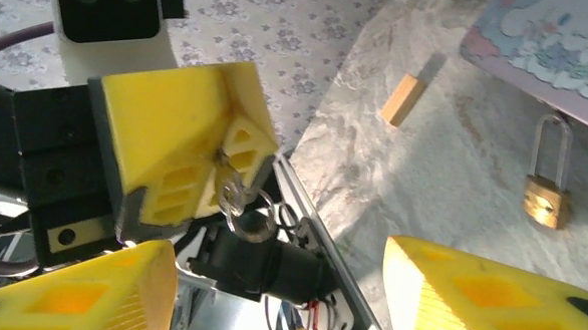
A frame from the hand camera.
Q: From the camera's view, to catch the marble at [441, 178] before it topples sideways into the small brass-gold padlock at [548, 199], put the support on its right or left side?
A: right
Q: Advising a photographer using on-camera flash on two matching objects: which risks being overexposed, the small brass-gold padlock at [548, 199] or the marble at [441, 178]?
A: the small brass-gold padlock
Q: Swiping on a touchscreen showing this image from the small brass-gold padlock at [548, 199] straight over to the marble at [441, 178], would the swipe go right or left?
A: left
